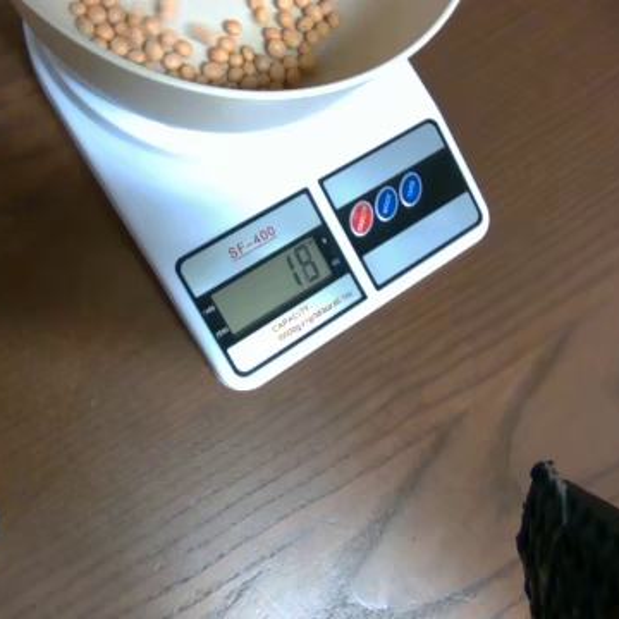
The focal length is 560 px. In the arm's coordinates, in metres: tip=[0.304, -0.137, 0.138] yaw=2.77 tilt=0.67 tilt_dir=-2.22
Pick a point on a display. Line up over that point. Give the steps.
Display: at (274, 284)
Going straight down, the gripper lands at: (182, 449)
Offset right in the image ≈ 0.033 m
Offset up in the image ≈ 0.069 m
Image right, in the arm's axes = (cos(yaw), sin(yaw)) = (cos(2.77), sin(2.77)) = (-0.932, 0.363)
Image up, in the arm's axes = (-sin(yaw), cos(yaw)) = (-0.363, -0.932)
Move = offset right · image right + offset up · image up = 0.033 · (-0.932, 0.363) + 0.069 · (-0.363, -0.932) = (-0.056, -0.052) m
Goal = tip + move = (0.304, -0.137) + (-0.056, -0.052) = (0.248, -0.189) m
Length of the move = √((-0.056)² + (-0.052)²) = 0.076 m
Lined up before the move (within 0.02 m)? 0.076 ≥ 0.02, so no
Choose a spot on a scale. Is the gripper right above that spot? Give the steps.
Scale: at (296, 217)
Going straight down, the gripper lands at: (182, 449)
Offset right in the image ≈ 0.042 m
Offset up in the image ≈ 0.098 m
Image right, in the arm's axes = (cos(yaw), sin(yaw)) = (cos(2.77), sin(2.77)) = (-0.932, 0.363)
Image up, in the arm's axes = (-sin(yaw), cos(yaw)) = (-0.363, -0.932)
Move = offset right · image right + offset up · image up = 0.042 · (-0.932, 0.363) + 0.098 · (-0.363, -0.932) = (-0.075, -0.076) m
Goal = tip + move = (0.304, -0.137) + (-0.075, -0.076) = (0.229, -0.213) m
Length of the move = √((-0.075)² + (-0.076)²) = 0.107 m
Lined up (within 0.02 m)? 0.107 ≥ 0.02, so no
